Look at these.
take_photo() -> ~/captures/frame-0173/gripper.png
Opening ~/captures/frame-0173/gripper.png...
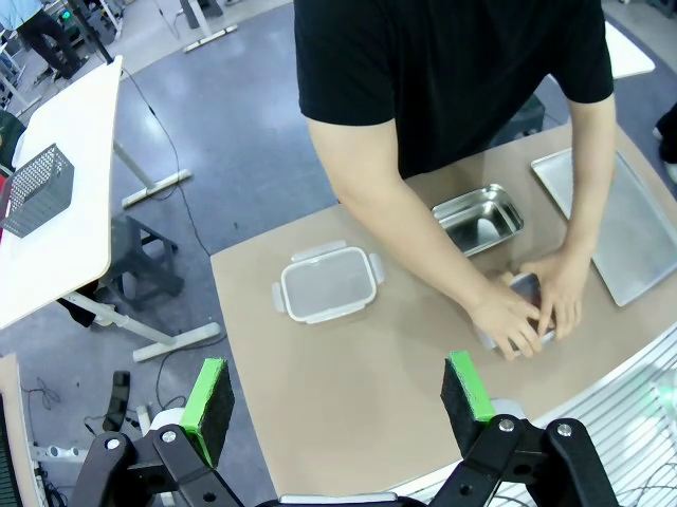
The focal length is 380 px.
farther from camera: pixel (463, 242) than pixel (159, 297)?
no

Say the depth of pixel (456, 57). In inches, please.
about 19 inches

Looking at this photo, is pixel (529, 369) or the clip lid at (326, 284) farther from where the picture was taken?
the clip lid at (326, 284)

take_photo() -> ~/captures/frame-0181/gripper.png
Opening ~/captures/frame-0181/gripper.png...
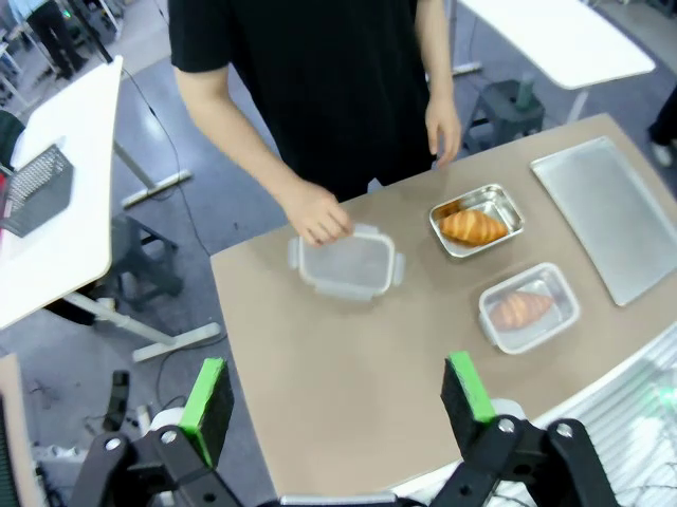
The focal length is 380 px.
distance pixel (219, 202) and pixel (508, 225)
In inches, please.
about 64 inches

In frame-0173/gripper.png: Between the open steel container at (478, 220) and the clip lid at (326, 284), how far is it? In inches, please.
about 14 inches

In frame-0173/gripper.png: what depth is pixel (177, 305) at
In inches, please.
about 71 inches

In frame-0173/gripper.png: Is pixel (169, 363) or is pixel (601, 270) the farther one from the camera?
pixel (169, 363)

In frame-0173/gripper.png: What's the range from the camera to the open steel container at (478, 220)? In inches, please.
about 32 inches

